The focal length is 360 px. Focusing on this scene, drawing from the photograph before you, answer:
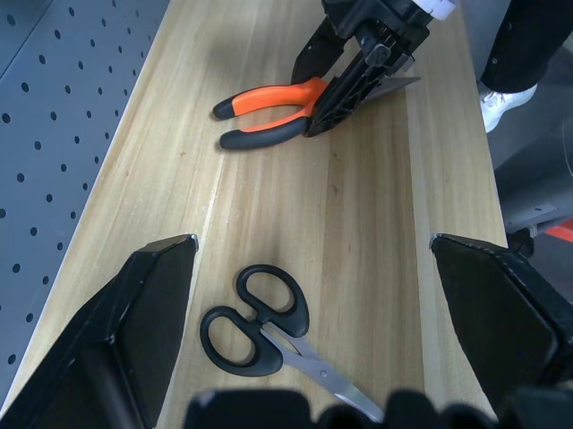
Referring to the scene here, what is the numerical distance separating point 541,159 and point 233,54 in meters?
0.35

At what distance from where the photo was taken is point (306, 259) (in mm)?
222

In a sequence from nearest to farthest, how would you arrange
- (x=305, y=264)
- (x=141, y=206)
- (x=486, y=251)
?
1. (x=486, y=251)
2. (x=305, y=264)
3. (x=141, y=206)

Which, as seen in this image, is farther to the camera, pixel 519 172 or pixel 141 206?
pixel 519 172

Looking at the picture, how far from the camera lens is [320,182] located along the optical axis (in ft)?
0.81

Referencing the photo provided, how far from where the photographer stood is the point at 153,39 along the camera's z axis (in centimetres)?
33.8

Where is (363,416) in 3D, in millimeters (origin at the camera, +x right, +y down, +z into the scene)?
(11, 27, 48)

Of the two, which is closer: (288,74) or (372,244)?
(372,244)

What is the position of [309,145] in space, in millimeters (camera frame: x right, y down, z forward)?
(17, -53, 263)

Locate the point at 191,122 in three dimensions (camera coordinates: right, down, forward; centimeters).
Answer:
(-7.6, -7.6, 28.4)

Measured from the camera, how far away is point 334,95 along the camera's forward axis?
23.8 cm

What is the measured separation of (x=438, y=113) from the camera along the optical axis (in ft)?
0.87

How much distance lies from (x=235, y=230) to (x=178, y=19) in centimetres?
25.0

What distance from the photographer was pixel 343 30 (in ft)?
0.66

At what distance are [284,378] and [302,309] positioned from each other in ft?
0.13

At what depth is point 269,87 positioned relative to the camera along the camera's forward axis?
27.9 cm

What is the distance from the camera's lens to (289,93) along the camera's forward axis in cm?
27.8

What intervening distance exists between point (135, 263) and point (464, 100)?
0.907 ft

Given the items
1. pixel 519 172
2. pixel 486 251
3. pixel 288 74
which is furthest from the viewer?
pixel 519 172

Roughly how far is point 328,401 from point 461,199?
150 mm

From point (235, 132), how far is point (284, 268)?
0.11 metres

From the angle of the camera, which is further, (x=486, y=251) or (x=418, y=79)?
(x=418, y=79)

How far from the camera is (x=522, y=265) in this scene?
0.241 feet
